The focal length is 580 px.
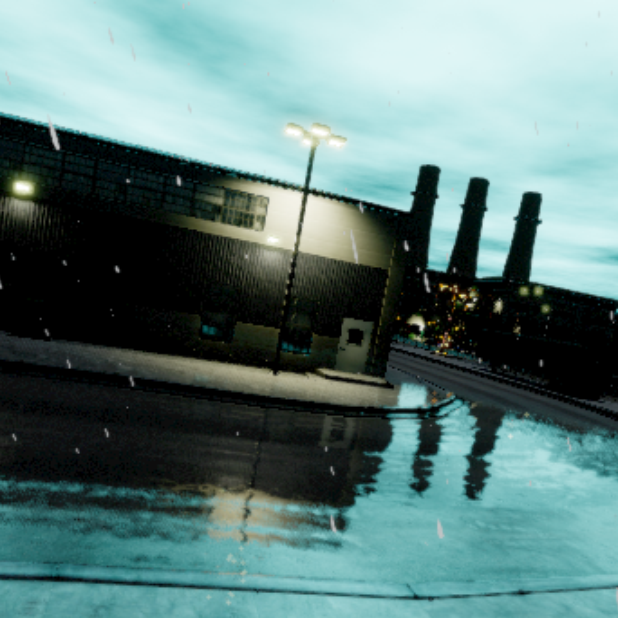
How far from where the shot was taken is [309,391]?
803 inches

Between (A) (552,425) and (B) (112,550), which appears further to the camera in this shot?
(A) (552,425)

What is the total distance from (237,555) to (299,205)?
20409mm

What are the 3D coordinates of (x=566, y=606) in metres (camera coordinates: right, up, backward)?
(3.06, -3.52, -6.39)

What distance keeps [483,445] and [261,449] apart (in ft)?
26.6

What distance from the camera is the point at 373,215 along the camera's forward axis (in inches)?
1048

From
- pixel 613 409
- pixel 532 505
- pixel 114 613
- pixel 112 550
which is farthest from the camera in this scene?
pixel 613 409

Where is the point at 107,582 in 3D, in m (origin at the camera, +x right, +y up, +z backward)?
(-1.88, -2.58, -5.29)

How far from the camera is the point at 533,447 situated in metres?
18.2

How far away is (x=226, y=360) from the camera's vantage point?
2550cm

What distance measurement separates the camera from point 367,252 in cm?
2664

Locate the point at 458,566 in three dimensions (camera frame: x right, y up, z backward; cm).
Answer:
(210, -362, -769)

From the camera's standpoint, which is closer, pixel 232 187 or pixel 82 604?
pixel 82 604

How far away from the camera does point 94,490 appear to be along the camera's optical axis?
8.26 meters

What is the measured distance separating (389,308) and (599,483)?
13.6 metres

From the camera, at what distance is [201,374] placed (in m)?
19.4

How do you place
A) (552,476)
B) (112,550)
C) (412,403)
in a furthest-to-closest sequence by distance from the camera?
(412,403) → (552,476) → (112,550)

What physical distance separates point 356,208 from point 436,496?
17.5 metres

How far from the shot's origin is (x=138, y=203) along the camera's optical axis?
80.9 feet

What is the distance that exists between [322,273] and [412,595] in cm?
2077

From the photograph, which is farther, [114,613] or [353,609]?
[353,609]

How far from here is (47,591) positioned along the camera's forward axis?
5.00 m

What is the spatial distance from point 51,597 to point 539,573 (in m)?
6.47
